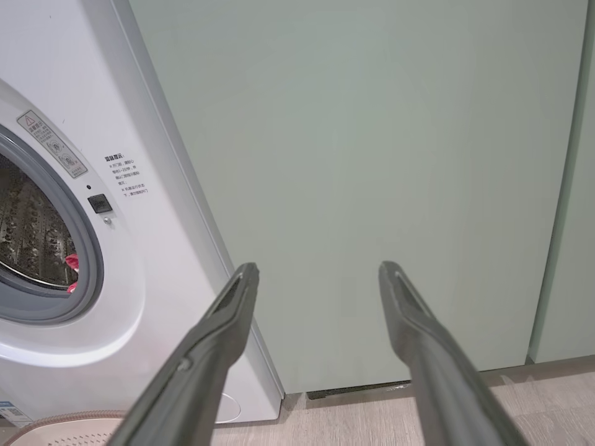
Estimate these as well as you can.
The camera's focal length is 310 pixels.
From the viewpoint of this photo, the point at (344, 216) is 14.7 inches away.
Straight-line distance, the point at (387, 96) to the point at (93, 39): 11.2 inches.
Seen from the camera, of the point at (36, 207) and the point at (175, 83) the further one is the point at (36, 207).
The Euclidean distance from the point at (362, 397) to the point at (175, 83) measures 24.3 inches.
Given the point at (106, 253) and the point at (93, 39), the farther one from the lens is the point at (106, 253).
